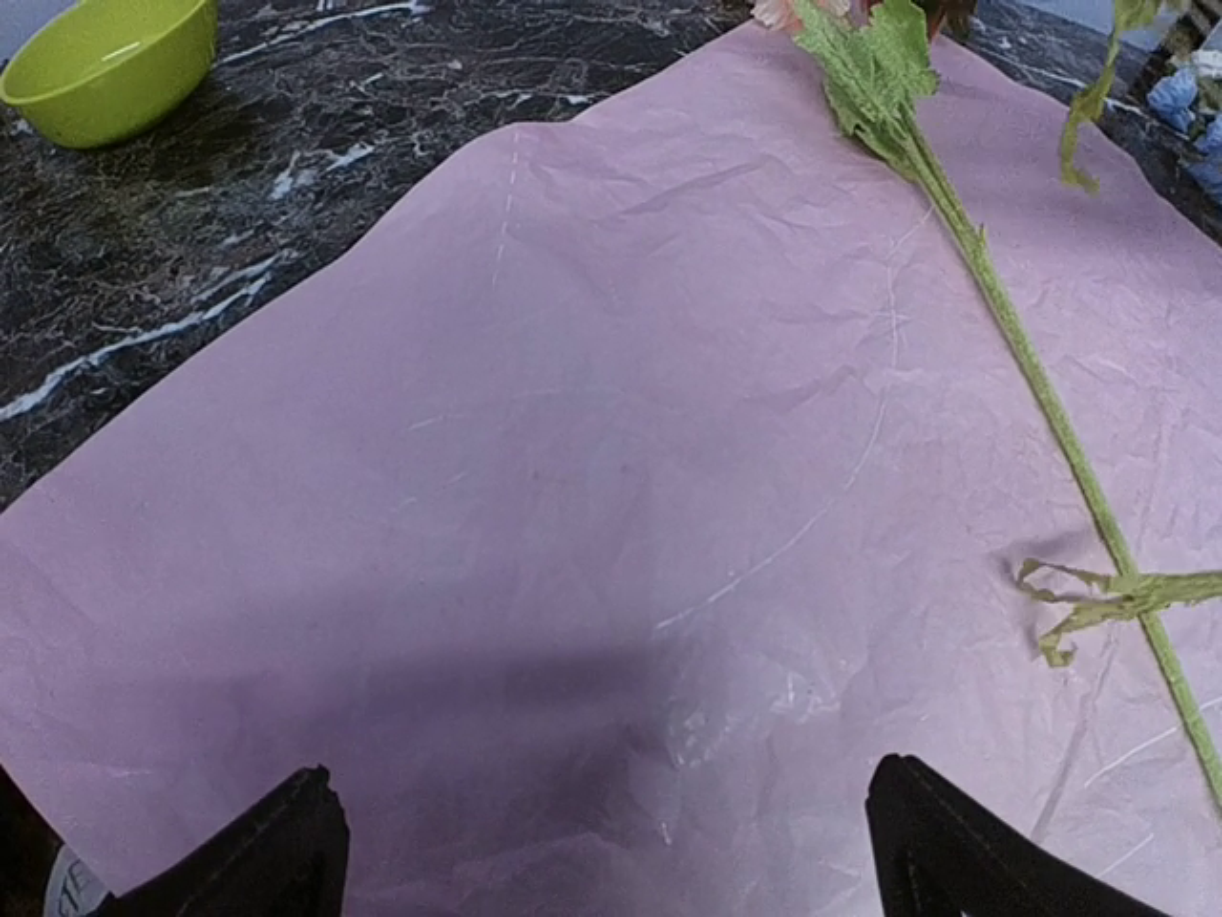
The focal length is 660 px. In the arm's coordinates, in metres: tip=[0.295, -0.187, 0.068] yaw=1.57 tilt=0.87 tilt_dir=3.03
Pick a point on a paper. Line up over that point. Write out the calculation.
Paper: at (608, 511)
Going straight down, the gripper lands at: (586, 793)
Gap right in the image ~ 0.006 m
Gap up in the image ~ 0.066 m
Image right, in the arm's axes = (cos(yaw), sin(yaw)) = (cos(1.57), sin(1.57)) = (0.001, 1.000)
Image up, in the arm's axes = (-sin(yaw), cos(yaw)) = (-1.000, 0.001)
Move = gap right * image right + gap up * image up = 0.006 * (0.001, 1.000) + 0.066 * (-1.000, 0.001) = (-0.066, 0.006) m
Target = tip + move = (0.295, -0.187) + (-0.066, 0.006) = (0.229, -0.181) m
Length of the move = sqrt((-0.066)**2 + 0.006**2) = 0.066 m
Lined up to begin with (within 0.02 m)? 0.066 >= 0.02, so no
